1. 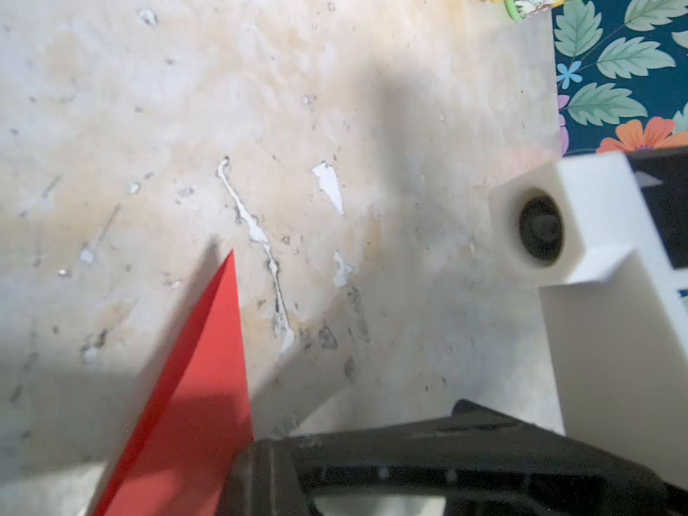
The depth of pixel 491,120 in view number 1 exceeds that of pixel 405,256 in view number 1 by 116 mm.
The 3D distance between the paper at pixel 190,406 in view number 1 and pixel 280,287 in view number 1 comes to 43 mm.
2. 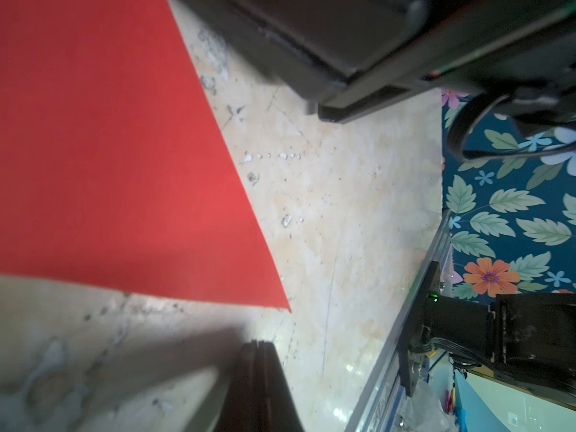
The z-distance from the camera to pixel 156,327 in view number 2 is 65 mm.
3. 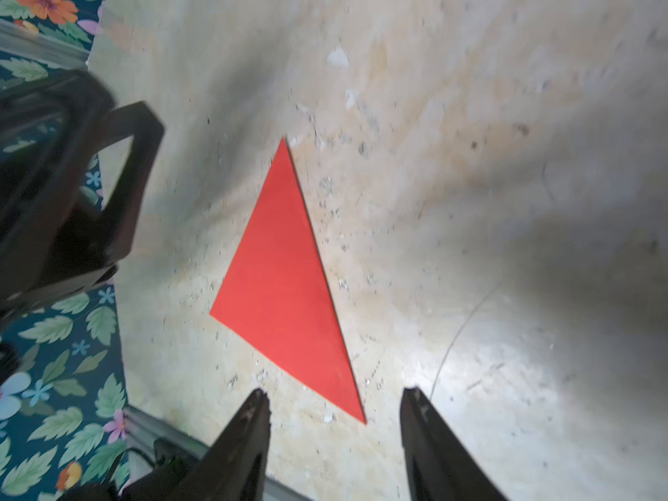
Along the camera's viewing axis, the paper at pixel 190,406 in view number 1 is 86 mm out.
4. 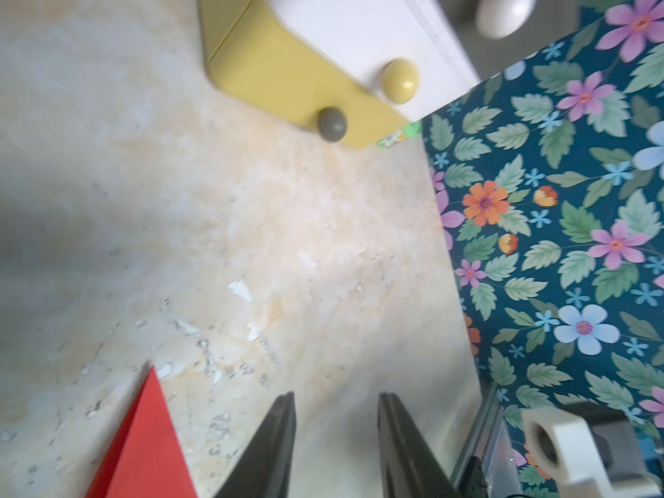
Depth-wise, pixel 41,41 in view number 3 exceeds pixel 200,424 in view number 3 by 207 mm.
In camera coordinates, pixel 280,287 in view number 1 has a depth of 120 mm.
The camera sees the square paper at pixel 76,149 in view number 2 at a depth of 49 mm.
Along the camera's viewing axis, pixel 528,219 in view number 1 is 125 mm out.
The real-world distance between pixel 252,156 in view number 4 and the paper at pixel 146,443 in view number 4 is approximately 187 mm.
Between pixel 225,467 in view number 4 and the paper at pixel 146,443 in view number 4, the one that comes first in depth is the paper at pixel 146,443 in view number 4.
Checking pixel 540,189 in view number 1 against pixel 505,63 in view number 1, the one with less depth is pixel 540,189 in view number 1.
